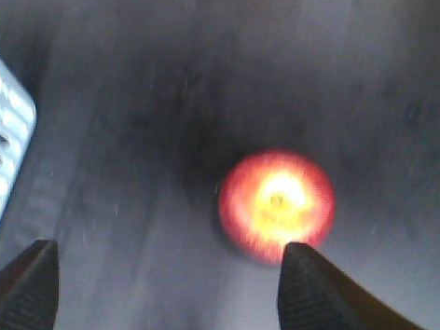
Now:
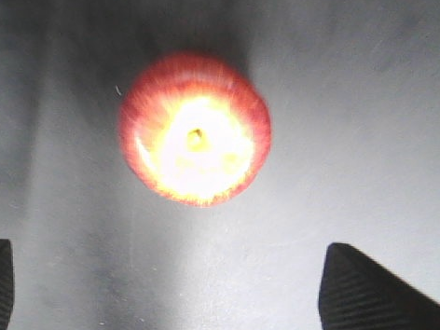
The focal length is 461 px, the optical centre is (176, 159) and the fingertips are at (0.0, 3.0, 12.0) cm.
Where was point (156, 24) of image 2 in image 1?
[245, 146]
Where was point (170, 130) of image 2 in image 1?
[259, 192]
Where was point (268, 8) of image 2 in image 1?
[327, 139]
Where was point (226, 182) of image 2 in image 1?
[300, 231]
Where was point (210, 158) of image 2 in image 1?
[287, 215]
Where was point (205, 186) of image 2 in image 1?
[284, 233]
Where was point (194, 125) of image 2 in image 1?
[277, 190]
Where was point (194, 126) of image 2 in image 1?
[277, 190]
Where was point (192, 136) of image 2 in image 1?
[275, 200]
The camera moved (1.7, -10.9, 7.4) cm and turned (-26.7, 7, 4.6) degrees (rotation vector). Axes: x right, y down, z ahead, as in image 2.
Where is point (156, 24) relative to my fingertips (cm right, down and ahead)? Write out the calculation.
Match in image 1: (245, 146)
Lens distortion: small
Corrected for the turn = (245, 146) rotated by (26.7, -7, -4.6) degrees = (182, -92)
Parallax in y = -92 - 24 = -116 px
Pixels from centre = -92 - 159 = -251 px
Depth = (focal length * move down - pixels from centre * move ahead) / parallax = (461 * (-10.9) - (-251) * 7.4) / (-116) = (-5024.9 - (-1857.4)) / (-116) = -3167.5 / (-116) = 27.3 cm
Right of the camera = (x - centre x) * depth / focal length = (156 - 176) * 27.3 / 461 = -1.2 cm
Down from the camera = (y - centre y) * depth / focal length = (24 - 159) * 27.3 / 461 = -8.0 cm
From the fingertips = (right, down, depth) - fingertips = (-1.2, -8.0, 27.3) - (0.0, 3.0, 12.0) = (-1.2, -11.0, 15.3) cm
Would the fingertips close on that exact spot? no
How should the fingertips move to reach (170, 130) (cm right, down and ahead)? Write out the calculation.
Match in image 1: (259, 192)
Lens distortion: small
Corrected for the turn = (259, 192) rotated by (26.7, -7, -4.6) degrees = (199, -37)
Parallax in y = -37 - 130 = -167 px
Pixels from centre = -37 - 159 = -196 px
Depth = (focal length * move down - pixels from centre * move ahead) / parallax = (461 * (-10.9) - (-196) * 7.4) / (-167) = (-5024.9 - (-1450.4)) / (-167) = -3574.5 / (-167) = 21.4 cm
Right of the camera = (x - centre x) * depth / focal length = (170 - 176) * 21.4 / 461 = -0.3 cm
Down from the camera = (y - centre y) * depth / focal length = (130 - 159) * 21.4 / 461 = -1.3 cm
From the fingertips = (right, down, depth) - fingertips = (-0.3, -1.3, 21.4) - (0.0, 3.0, 12.0) = (-0.3, -4.3, 9.4) cm
Would the fingertips close on that exact spot? no
